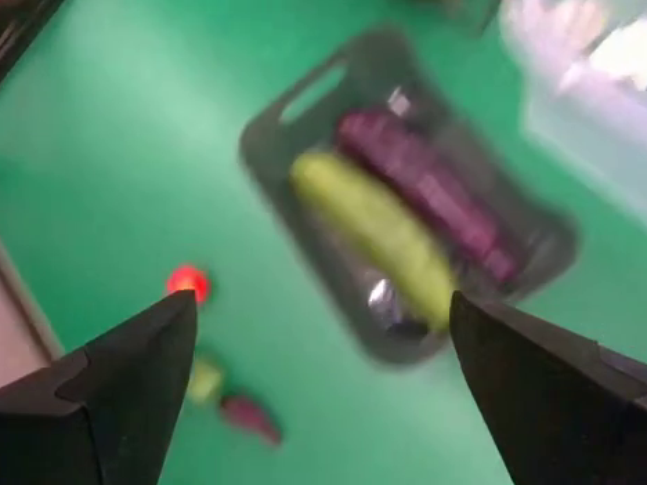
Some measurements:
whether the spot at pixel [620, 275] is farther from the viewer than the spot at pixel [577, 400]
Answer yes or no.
Yes.
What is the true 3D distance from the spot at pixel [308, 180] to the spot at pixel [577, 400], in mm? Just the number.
281
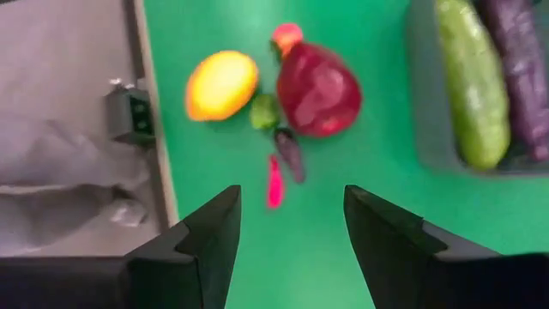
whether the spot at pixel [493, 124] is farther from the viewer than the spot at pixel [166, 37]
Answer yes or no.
No.
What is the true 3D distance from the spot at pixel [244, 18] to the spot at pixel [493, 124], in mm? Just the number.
267
